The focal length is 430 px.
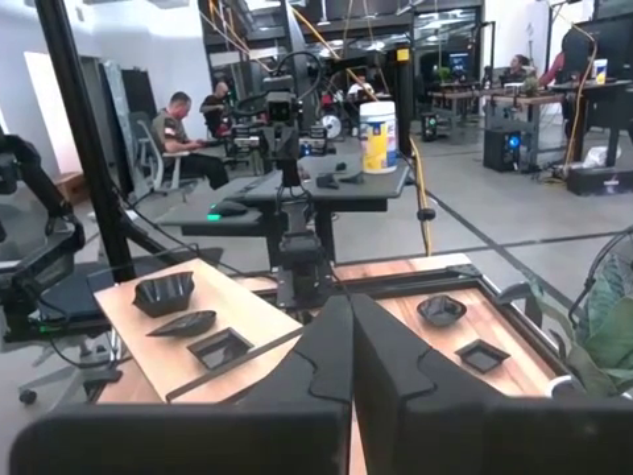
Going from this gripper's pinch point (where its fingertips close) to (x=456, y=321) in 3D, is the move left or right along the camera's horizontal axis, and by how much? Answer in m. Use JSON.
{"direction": "right", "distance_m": 0.253}

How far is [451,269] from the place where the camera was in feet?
3.173

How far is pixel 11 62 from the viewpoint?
183.52 inches

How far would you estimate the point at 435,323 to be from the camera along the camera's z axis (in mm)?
773

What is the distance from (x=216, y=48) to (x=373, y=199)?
4932 mm

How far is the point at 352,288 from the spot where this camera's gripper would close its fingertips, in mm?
840

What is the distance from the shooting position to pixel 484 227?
355.5 cm

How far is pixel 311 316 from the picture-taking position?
2.847 ft

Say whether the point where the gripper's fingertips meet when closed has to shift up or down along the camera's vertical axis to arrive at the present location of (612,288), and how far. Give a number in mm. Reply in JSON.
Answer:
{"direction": "down", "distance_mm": 39}

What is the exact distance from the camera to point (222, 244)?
11.423 feet

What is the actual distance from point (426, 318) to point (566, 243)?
9.329 feet

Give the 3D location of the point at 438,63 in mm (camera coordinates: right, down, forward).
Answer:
(1687, -2398, 5937)

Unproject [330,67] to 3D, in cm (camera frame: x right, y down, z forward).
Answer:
(4.6, -56.2, 142.1)

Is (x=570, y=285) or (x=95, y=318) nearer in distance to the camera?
(x=95, y=318)

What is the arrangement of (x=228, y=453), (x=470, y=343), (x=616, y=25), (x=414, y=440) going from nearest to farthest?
(x=228, y=453), (x=414, y=440), (x=470, y=343), (x=616, y=25)

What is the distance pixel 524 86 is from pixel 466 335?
16.828 ft

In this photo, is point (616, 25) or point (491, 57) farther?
point (491, 57)

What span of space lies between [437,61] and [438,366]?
258.70 inches

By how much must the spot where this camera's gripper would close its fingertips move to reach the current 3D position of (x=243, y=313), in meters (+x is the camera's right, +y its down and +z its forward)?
(-0.113, 0.089, 0.497)

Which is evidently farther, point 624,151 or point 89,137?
point 624,151

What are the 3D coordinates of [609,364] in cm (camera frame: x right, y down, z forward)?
(31.2, 13.5, 45.4)

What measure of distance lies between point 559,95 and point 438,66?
1.934m

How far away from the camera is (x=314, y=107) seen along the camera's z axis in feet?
4.229

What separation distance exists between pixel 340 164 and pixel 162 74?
190.60 inches

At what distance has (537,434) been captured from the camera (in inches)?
1.38

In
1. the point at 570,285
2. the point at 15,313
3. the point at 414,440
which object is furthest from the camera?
the point at 570,285

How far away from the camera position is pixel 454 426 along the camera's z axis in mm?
49
